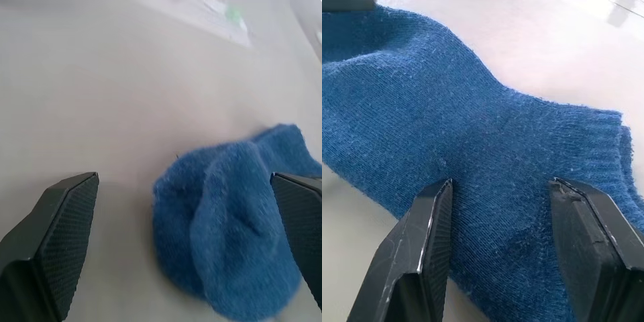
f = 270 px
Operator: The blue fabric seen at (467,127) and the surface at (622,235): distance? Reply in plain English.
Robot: Close to 7.0 centimeters.
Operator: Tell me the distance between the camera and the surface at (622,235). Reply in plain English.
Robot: Approximately 6.3 centimeters.
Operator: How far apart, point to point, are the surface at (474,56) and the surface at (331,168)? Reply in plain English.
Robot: Close to 8.6 centimeters.
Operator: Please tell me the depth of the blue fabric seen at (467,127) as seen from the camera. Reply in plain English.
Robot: It's 11.2 centimeters away.
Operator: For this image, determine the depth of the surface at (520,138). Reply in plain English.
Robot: That's 11.0 centimeters.
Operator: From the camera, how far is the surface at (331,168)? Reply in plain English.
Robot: About 9.9 centimeters.
